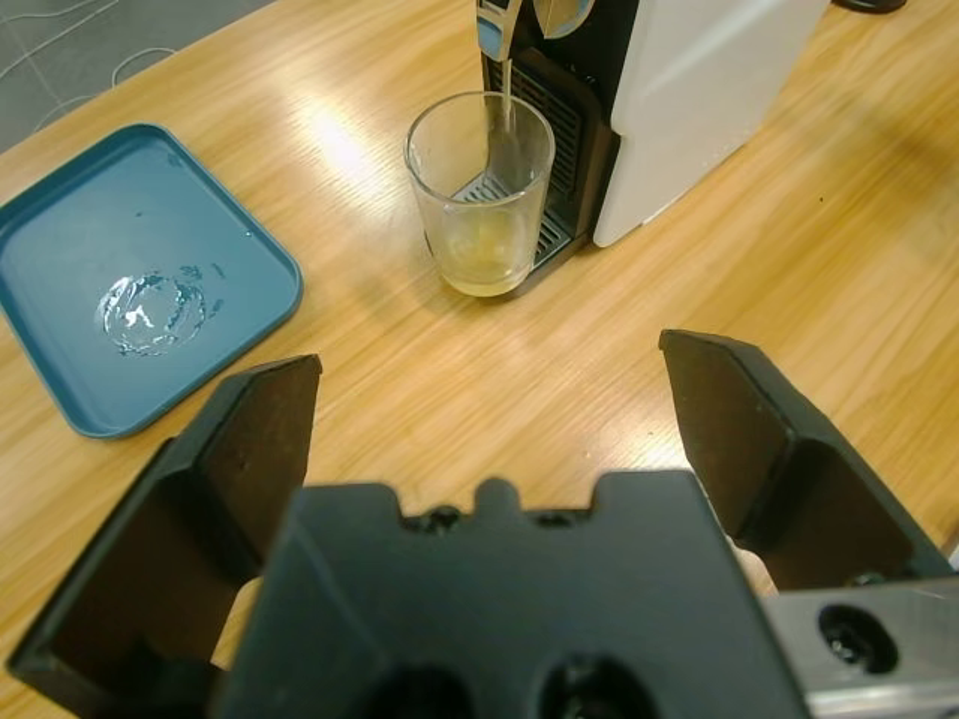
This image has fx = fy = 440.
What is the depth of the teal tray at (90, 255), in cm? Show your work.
Actual span ≈ 17.1 cm
Edge pixels: (26, 349), (239, 204)
Span in the image = √((239 − 26)² + (349 − 204)²) = 258 px
Distance from the camera = focal length × actual span ÷ span in the image = 440 × 17.1 ÷ 258 = 29.2 cm
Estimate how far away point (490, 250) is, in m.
0.23
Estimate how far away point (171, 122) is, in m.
0.37
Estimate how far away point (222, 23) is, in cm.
156.8
